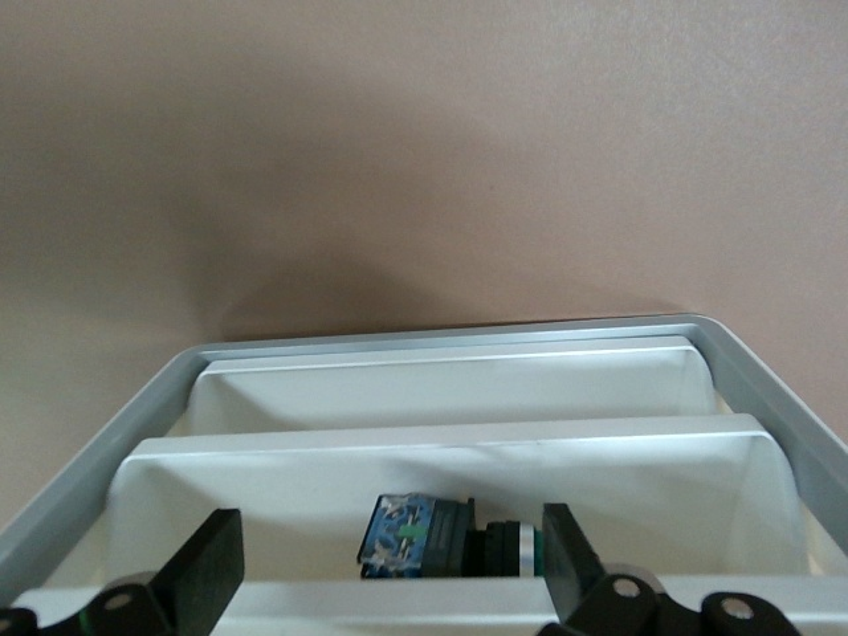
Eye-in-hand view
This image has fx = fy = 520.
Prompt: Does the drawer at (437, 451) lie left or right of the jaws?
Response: Right

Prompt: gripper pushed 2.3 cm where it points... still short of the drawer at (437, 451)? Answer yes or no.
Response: Yes

